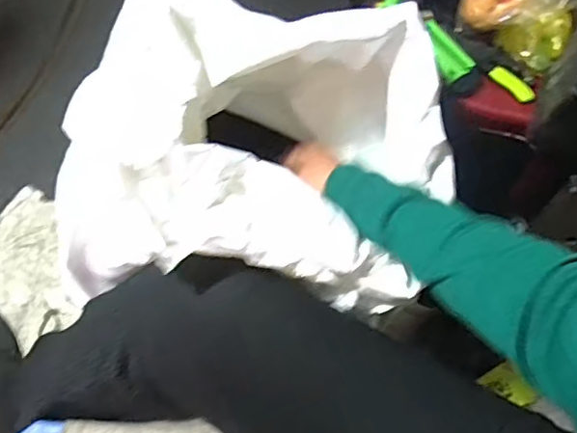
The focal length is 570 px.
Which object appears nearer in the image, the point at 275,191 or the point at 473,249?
the point at 473,249

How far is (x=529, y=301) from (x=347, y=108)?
0.307 meters

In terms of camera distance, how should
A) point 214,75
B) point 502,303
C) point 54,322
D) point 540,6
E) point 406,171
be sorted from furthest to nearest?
point 54,322
point 540,6
point 406,171
point 214,75
point 502,303

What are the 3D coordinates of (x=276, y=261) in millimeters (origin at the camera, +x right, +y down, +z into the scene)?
(-11, 39, 485)

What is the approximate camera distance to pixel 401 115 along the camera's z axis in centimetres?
59.0

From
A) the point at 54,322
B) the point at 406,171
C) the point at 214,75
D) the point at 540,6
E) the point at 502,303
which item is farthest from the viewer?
the point at 54,322

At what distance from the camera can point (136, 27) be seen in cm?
45.3

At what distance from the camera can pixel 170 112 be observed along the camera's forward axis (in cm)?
43.9

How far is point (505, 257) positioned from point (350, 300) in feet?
0.511

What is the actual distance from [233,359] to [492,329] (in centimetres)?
21.2

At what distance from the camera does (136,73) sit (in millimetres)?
446

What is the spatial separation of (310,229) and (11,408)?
449 millimetres

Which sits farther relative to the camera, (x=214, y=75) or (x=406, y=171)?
(x=406, y=171)

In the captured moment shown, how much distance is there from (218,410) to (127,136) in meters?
0.251

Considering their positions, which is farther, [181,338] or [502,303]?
[181,338]

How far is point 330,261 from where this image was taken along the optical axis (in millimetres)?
497

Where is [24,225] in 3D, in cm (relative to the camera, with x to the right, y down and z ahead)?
(-43.6, 1.5, 92.1)

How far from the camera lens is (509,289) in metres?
0.394

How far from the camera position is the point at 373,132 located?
0.612 meters

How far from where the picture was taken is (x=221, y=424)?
508mm

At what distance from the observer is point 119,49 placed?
0.454m

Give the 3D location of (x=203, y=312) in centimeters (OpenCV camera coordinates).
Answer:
(-7.3, 8.3, 48.2)

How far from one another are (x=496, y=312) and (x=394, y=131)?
0.825 ft
